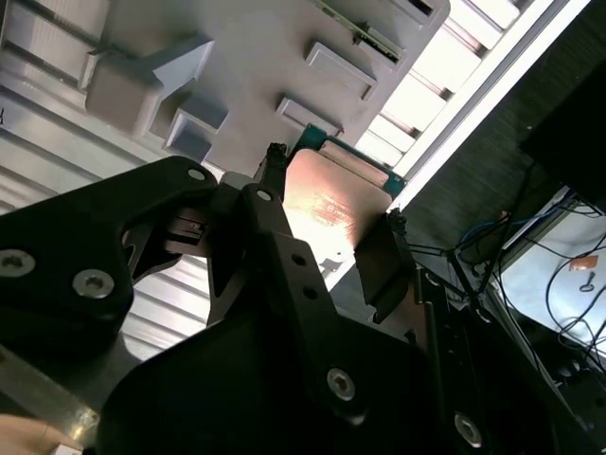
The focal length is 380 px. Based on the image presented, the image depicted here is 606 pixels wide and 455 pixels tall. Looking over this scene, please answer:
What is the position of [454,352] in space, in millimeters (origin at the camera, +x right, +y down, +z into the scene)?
(35, 29, 85)

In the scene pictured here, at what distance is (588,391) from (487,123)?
1.33 metres

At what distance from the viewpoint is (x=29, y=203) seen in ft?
1.24

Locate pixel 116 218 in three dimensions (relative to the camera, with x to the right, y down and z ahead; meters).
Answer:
(-0.039, -0.002, 0.078)

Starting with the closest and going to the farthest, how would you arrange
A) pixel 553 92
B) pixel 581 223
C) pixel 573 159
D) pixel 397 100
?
1. pixel 397 100
2. pixel 573 159
3. pixel 553 92
4. pixel 581 223

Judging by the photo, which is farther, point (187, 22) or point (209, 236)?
point (187, 22)

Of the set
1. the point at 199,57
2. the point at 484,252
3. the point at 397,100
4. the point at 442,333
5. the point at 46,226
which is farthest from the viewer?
the point at 484,252

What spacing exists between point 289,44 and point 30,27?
0.20 meters

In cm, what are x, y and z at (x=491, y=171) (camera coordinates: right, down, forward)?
(64.2, -18.4, 125.9)

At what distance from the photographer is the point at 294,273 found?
0.264 feet

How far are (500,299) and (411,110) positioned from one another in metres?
1.02

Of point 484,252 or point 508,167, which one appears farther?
point 484,252

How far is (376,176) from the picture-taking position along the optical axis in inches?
5.52

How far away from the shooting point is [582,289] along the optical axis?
1.34 m

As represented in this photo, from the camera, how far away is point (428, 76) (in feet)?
1.00

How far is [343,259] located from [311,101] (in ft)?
0.62

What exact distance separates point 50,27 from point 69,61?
26 mm

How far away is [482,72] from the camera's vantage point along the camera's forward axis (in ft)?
0.99

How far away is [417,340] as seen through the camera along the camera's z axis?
92mm

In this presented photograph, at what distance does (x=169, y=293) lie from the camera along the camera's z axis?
17.33 inches

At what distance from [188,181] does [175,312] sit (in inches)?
15.58

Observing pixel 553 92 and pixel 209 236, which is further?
pixel 553 92

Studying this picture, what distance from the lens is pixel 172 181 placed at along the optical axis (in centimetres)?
9.8
